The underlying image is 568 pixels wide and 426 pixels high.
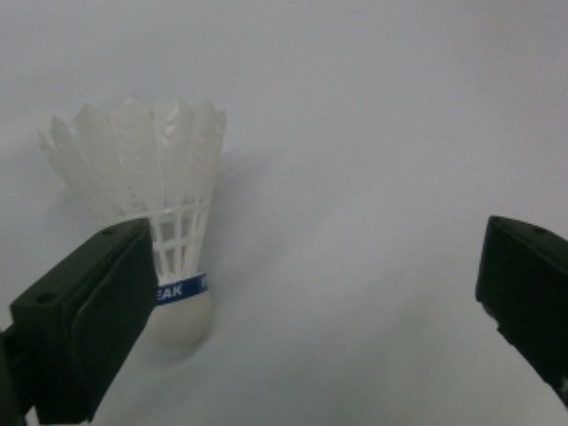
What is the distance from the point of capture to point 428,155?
203 mm

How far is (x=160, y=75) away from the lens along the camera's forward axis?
0.185 meters

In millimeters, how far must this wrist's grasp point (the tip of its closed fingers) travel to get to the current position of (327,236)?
62

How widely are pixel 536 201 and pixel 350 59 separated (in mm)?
128

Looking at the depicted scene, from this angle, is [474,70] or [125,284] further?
[474,70]

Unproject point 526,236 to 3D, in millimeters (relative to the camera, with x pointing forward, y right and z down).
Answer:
(73, 46, 5)

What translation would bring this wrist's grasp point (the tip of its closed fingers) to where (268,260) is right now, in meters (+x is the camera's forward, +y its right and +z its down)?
(0.051, -0.015, 0.013)

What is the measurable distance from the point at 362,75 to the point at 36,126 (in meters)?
0.163

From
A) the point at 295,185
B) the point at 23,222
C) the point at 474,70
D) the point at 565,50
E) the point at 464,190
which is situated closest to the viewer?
the point at 23,222

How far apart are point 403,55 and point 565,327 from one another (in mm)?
196

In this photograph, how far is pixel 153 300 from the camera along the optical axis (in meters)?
0.090

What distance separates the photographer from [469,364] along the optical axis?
0.550ft

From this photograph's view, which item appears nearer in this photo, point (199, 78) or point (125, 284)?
point (125, 284)

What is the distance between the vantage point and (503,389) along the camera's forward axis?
167mm

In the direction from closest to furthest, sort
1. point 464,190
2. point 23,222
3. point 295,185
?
point 23,222
point 295,185
point 464,190

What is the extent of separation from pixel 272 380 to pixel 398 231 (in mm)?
88

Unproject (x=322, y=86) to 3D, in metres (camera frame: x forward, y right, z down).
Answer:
(0.204, 0.020, -0.067)

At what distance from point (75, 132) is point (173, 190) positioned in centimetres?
3.2

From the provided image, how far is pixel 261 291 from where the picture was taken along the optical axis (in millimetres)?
159

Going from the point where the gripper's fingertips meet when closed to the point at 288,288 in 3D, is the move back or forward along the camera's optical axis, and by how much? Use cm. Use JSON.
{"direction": "forward", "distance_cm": 4.9}

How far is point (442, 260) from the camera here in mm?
183

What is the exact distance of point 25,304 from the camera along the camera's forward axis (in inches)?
2.38

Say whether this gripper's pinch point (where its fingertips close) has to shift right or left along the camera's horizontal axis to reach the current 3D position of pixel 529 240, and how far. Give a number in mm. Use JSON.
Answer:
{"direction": "right", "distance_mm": 37}

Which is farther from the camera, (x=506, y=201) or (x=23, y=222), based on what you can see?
(x=506, y=201)

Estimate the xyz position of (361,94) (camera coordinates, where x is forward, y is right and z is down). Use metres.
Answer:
(0.208, 0.041, -0.064)

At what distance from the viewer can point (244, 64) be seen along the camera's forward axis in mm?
198

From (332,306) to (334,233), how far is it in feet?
0.107
